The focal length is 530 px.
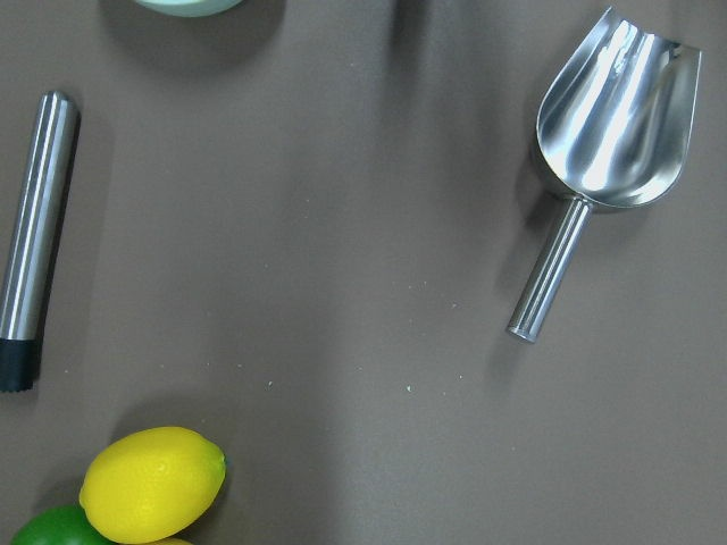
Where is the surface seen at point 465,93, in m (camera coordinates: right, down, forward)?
(0.071, -0.125, 0.371)

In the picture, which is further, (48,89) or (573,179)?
(48,89)

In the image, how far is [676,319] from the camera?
363 mm

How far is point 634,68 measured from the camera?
1.160ft

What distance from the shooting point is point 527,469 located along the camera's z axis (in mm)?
363

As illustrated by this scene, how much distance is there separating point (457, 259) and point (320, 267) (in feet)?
0.31

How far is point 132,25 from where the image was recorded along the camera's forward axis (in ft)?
1.24

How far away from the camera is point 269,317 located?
36.9 centimetres

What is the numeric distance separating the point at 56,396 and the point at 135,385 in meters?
0.06

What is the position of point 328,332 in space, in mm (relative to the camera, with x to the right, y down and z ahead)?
(-25, 43, 368)

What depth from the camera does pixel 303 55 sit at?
0.37 m

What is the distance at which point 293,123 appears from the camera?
14.67 inches

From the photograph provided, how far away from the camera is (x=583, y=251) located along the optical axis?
1.201 feet

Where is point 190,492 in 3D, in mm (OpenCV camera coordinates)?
(-106, 135, 320)

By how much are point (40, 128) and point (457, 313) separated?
1.025 feet

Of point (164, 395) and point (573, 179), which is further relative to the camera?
point (164, 395)

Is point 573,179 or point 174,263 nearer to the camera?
point 573,179

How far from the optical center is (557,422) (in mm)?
364

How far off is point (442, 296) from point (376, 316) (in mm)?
48

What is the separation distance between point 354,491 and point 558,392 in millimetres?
157

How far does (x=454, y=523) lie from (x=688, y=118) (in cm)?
31.2
